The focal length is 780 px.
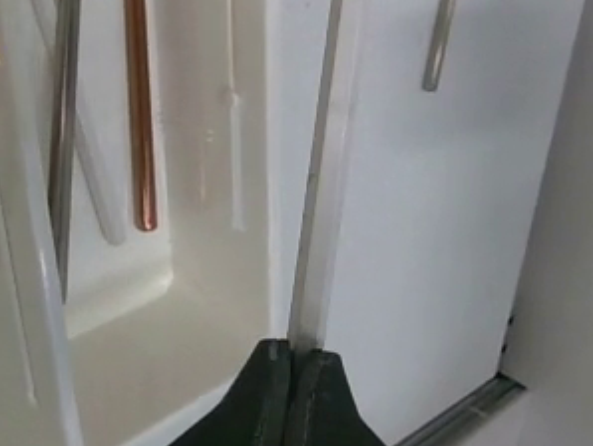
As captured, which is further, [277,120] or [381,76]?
[381,76]

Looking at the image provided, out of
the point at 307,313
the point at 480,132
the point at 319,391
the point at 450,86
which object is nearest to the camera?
the point at 319,391

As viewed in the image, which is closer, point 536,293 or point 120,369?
point 120,369

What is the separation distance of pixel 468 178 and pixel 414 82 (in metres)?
0.106

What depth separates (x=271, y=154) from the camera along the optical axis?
27.7cm

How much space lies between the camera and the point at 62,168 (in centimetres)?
28.0

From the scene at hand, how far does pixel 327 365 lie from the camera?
130mm

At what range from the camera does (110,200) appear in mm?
300

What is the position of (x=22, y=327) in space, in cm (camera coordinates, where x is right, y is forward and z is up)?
(-7.6, 21.7, -2.9)

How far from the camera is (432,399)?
0.594 meters

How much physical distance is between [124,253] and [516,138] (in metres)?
0.330

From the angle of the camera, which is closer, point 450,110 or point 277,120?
point 277,120

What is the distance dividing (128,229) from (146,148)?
3.5 centimetres

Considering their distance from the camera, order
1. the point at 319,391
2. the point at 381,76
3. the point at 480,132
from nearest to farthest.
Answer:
the point at 319,391 → the point at 381,76 → the point at 480,132

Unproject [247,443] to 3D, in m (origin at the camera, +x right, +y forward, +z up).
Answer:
(-0.006, 0.093, -0.027)

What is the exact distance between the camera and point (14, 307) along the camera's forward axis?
0.700 feet

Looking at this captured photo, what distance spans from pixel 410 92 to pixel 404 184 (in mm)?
56

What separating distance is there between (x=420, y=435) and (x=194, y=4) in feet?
1.426

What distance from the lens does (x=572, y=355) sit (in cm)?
69.8

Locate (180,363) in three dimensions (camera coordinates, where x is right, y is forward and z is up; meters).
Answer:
(-0.045, 0.306, -0.055)

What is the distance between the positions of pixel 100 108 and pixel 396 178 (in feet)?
0.687

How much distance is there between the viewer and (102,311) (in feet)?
1.035

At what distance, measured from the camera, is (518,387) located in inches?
28.79
